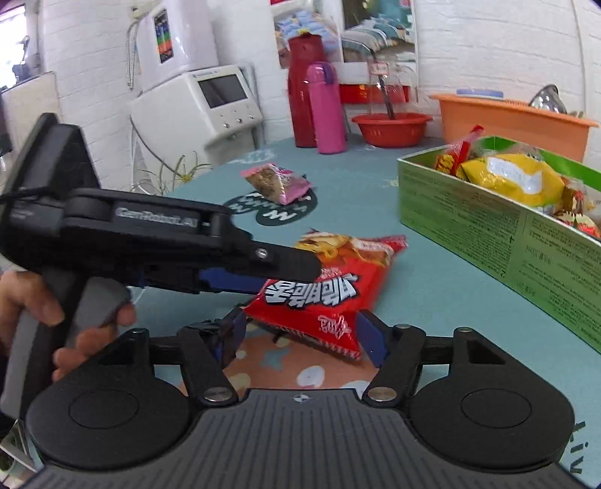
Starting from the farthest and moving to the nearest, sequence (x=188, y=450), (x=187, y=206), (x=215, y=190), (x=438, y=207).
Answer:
(x=215, y=190)
(x=438, y=207)
(x=187, y=206)
(x=188, y=450)

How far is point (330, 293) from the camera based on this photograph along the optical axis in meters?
0.17

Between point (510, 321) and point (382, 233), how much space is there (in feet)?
0.49

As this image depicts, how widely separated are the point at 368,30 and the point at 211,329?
0.71 metres

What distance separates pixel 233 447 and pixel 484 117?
1.528ft

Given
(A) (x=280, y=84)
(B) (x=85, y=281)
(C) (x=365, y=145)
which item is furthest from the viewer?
(A) (x=280, y=84)

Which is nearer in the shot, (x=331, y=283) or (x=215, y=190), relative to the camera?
(x=331, y=283)

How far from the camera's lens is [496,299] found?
16.4 cm

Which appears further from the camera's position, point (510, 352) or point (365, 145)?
point (365, 145)

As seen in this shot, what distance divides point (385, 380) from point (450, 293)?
0.483ft

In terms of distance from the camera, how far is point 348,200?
1.125 ft

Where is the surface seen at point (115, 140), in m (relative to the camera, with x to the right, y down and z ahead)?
(-0.708, -0.393, 0.830)

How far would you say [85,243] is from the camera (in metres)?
0.10

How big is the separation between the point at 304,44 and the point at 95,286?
632 millimetres

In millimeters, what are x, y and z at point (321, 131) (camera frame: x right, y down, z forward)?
(38, -230, 536)

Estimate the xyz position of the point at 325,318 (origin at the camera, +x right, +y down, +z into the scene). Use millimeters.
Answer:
(12, 41, 155)

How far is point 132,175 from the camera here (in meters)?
0.93

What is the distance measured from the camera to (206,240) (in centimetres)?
9.7

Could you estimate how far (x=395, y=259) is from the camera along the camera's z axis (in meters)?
0.23

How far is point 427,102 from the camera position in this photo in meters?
0.56

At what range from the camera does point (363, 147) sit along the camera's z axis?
564mm

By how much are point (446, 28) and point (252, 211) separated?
59.9 cm

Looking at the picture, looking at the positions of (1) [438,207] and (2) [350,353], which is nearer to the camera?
(2) [350,353]
